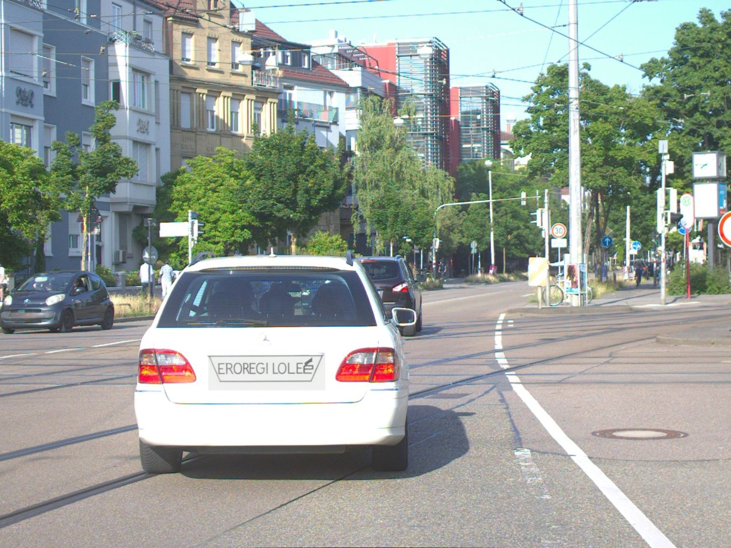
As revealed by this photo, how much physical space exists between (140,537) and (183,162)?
7158 centimetres

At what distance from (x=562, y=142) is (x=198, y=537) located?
62859 mm

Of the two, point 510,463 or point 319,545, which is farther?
point 510,463

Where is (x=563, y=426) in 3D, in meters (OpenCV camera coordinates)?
(1.72, 1.32, 13.61)

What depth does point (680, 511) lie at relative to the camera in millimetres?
9139

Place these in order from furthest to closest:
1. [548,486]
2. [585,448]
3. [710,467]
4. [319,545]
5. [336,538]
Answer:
1. [585,448]
2. [710,467]
3. [548,486]
4. [336,538]
5. [319,545]

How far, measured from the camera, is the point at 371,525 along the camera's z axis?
869 cm

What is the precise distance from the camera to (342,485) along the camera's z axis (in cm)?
1016

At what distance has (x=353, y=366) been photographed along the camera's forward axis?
30.2ft

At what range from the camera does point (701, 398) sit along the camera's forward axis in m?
15.9

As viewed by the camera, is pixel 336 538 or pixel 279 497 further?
pixel 279 497

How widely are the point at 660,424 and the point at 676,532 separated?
5.28 m

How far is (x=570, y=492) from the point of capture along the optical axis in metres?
9.78

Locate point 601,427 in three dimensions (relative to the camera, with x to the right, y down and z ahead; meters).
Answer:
(2.04, 1.32, 13.53)

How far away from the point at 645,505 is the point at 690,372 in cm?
1073

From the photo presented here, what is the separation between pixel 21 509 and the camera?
30.4 feet

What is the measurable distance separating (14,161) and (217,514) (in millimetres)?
38250

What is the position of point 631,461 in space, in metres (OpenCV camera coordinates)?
(1.92, 1.34, 11.30)

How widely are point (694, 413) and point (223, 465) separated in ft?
21.4

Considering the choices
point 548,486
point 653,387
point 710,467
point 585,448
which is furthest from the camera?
point 653,387

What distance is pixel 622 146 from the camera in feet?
226

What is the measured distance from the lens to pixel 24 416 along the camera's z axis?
14803 millimetres

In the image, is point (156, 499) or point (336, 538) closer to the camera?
point (336, 538)
